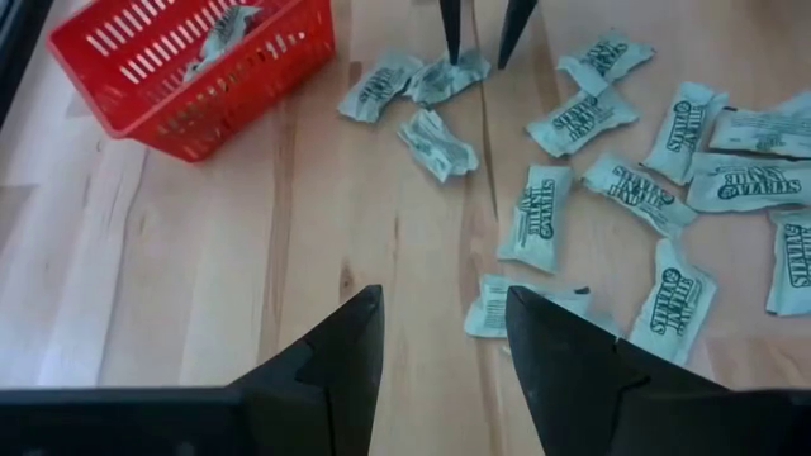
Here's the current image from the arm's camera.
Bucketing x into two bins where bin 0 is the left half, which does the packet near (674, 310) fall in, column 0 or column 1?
Column 1.
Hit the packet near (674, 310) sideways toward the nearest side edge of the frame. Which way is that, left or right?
Right.
